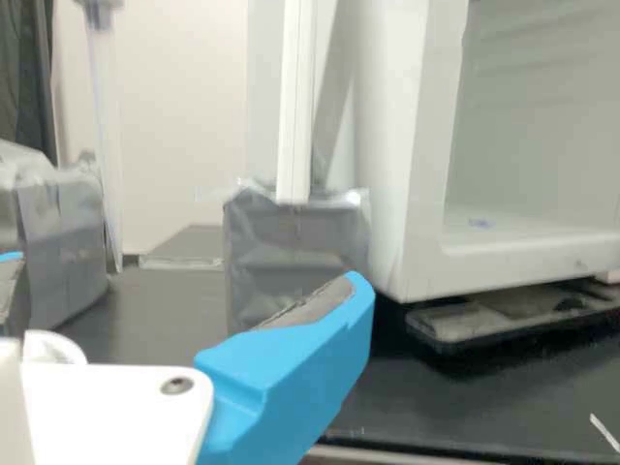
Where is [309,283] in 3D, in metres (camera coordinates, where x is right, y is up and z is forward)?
(-0.003, -0.034, 0.277)

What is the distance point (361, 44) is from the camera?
315 mm

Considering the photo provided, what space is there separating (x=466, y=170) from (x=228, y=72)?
0.640 m

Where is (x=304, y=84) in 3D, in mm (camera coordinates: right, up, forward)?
(-6, 92, 264)

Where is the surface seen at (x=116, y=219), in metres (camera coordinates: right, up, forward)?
(-0.128, 0.008, 0.275)

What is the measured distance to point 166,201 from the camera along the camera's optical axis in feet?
3.605

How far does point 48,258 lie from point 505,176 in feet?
1.773

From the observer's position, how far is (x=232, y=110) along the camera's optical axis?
103.5 cm

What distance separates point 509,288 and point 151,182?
3.056 ft

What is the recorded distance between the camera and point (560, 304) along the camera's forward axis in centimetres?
36.8

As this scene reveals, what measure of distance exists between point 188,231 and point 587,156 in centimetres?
56.6

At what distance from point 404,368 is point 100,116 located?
25.9 cm

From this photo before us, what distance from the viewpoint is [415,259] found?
0.958ft

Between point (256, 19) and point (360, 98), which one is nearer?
point (360, 98)

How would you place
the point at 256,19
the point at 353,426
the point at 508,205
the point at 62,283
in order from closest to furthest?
the point at 353,426 → the point at 62,283 → the point at 256,19 → the point at 508,205

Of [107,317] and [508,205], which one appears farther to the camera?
[508,205]

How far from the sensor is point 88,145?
1.089 meters

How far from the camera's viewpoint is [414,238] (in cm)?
28.8

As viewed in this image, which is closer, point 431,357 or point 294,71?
point 294,71

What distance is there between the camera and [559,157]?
1.689 feet

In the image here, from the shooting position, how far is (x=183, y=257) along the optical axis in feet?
1.776

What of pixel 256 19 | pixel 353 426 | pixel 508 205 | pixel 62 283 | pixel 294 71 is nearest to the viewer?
pixel 353 426

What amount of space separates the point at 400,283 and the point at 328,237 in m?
0.063
